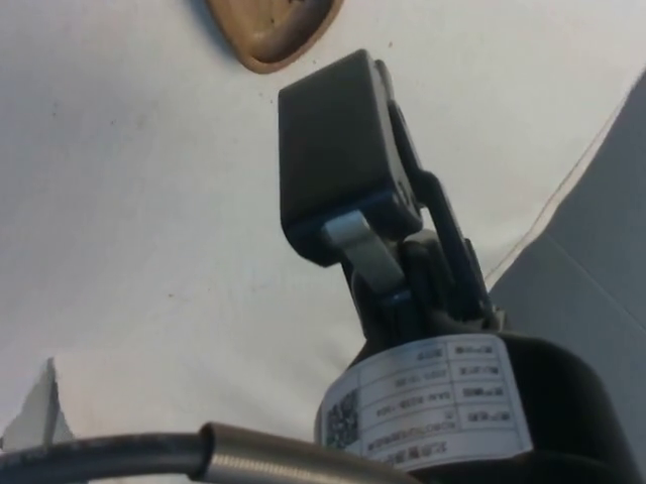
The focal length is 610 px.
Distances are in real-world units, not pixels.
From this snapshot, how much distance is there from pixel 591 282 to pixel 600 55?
75.2cm

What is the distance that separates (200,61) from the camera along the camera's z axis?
377mm

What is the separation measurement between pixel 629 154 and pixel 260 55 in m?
0.853

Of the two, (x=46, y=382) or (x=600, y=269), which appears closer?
(x=46, y=382)

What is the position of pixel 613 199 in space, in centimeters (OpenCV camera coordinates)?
(50.5, -9.4, 108.5)

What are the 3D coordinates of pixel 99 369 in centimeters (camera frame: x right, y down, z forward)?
(-18.9, 9.8, 51.8)

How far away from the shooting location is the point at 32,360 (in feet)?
1.583

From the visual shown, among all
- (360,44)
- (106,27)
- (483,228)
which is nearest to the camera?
(106,27)

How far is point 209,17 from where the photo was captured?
0.362 m

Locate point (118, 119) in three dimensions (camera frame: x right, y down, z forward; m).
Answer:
(-0.127, -0.082, 0.381)

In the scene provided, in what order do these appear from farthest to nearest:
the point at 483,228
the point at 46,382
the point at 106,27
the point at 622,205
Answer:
the point at 622,205 > the point at 483,228 > the point at 46,382 > the point at 106,27

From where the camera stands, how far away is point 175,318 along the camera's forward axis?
514mm

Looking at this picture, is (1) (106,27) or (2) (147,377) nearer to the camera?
(1) (106,27)

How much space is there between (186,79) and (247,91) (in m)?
0.041

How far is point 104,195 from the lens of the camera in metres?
0.412

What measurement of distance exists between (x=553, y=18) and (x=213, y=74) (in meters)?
0.260

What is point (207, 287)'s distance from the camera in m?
0.506

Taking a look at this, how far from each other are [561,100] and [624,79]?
0.210ft

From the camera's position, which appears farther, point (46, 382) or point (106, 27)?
point (46, 382)

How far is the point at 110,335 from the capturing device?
0.498 metres

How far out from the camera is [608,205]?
109.5 centimetres

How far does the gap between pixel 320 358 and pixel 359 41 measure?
0.336 m

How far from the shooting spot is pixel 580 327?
3.992ft
